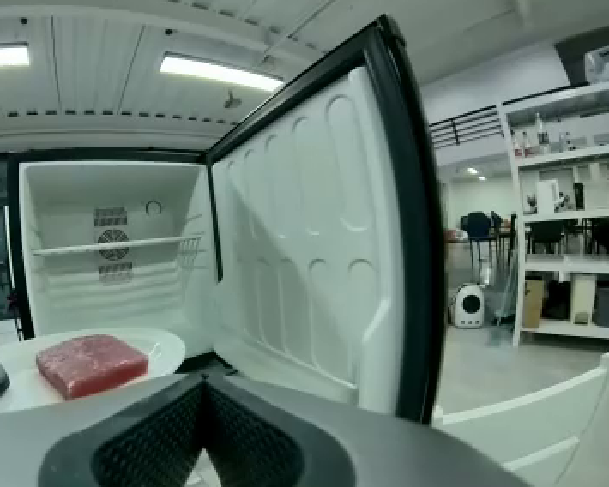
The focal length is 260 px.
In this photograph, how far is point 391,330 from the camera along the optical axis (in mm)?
260

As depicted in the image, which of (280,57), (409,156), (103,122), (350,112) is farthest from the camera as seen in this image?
(103,122)

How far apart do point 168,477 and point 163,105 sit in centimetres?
377.5

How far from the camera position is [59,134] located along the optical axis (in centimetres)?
221.3

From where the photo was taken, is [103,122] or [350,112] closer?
[350,112]

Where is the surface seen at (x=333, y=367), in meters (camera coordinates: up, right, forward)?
(-0.153, 0.043, 0.319)

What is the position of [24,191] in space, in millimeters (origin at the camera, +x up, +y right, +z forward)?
(98, -453, 263)

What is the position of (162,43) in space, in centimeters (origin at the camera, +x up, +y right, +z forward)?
(186.4, -112.1, 177.6)

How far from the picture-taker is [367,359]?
9.41 inches

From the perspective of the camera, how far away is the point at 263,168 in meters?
0.397

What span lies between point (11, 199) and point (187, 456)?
484 mm

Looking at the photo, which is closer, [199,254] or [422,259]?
[422,259]

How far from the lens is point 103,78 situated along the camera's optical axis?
187.8cm

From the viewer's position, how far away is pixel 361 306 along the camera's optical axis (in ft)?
0.960

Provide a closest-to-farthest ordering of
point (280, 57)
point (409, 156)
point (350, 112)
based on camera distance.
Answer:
point (409, 156) < point (350, 112) < point (280, 57)

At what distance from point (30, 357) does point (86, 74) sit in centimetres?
305.5

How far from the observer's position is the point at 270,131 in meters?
0.373

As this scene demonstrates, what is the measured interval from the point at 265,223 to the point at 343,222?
0.150 meters

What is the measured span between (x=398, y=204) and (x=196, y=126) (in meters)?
4.125

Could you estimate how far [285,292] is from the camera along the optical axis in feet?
1.274

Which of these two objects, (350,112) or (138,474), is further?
(350,112)

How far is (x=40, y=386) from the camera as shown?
3.59 inches

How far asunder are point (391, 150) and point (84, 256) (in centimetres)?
66.3
